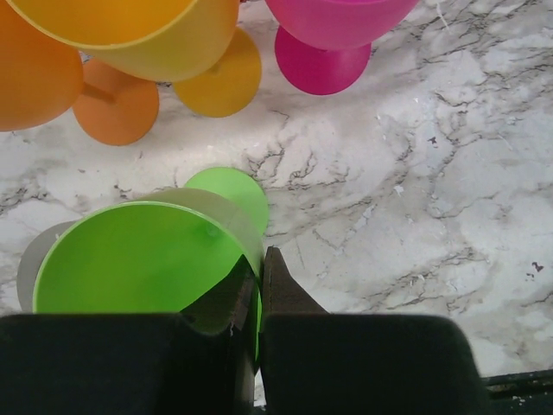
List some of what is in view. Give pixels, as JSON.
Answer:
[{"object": "tilted green glass", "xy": [139, 260]}]

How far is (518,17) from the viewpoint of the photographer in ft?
0.84

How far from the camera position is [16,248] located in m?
0.30

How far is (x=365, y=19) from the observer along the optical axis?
4.88 inches

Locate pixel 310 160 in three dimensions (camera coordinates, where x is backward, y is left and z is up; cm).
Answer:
(-27.9, -2.6, 4.2)

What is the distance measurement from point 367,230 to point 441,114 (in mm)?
109

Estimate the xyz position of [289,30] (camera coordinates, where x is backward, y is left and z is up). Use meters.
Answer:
(-0.158, -0.005, 0.085)

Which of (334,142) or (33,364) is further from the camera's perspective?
(334,142)

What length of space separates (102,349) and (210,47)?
14.8 cm

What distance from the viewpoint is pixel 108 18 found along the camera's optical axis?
16.9cm

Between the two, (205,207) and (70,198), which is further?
(70,198)

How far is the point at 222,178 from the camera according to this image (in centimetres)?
27.2

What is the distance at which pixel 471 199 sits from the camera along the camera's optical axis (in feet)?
0.90

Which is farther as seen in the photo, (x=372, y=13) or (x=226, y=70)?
(x=226, y=70)

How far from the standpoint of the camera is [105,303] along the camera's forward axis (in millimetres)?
144

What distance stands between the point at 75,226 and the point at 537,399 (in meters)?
0.38

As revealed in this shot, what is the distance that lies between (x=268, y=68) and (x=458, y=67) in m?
0.15

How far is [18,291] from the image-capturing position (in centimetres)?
26.1
